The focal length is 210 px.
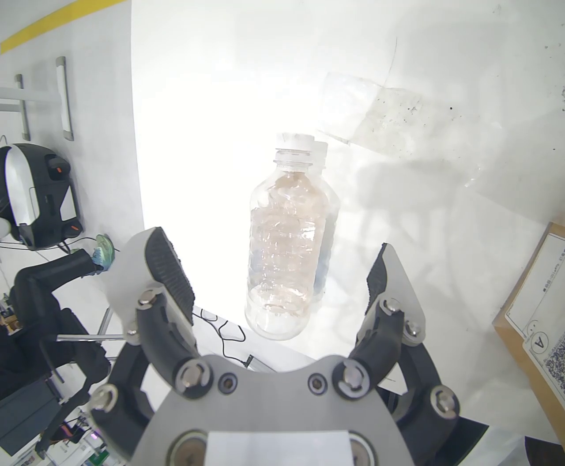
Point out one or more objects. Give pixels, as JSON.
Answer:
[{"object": "clear plastic bottle", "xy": [287, 238]}, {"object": "clear plastic sheet", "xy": [389, 119]}]

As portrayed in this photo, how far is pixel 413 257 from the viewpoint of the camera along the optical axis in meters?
0.183

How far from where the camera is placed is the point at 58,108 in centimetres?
124.5

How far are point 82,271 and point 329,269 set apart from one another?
5.764 ft

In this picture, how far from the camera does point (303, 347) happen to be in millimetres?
266

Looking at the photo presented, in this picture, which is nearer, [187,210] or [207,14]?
[207,14]

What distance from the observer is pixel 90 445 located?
3428 millimetres

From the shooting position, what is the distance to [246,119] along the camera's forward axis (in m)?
0.203

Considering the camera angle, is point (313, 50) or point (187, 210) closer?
point (313, 50)

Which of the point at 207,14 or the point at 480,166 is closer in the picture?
the point at 480,166

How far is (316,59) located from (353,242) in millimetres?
159

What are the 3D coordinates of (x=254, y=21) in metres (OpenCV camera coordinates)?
(-0.019, -0.187, 0.173)

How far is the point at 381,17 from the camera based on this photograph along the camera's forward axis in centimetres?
14.0

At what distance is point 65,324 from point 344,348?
151.7 cm

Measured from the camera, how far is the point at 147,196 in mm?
290

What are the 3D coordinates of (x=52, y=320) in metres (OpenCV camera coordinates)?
(-1.197, 0.453, 1.036)

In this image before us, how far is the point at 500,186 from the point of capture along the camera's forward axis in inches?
5.64

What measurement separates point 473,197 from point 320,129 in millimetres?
131
